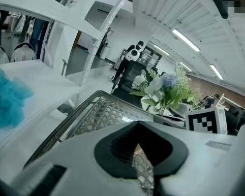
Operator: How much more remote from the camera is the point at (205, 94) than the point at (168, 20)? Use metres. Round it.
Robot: 1.3
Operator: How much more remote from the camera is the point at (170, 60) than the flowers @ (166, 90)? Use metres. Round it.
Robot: 3.2
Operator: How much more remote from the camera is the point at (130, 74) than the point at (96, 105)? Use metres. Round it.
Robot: 0.7
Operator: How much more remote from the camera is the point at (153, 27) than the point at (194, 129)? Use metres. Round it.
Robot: 2.3
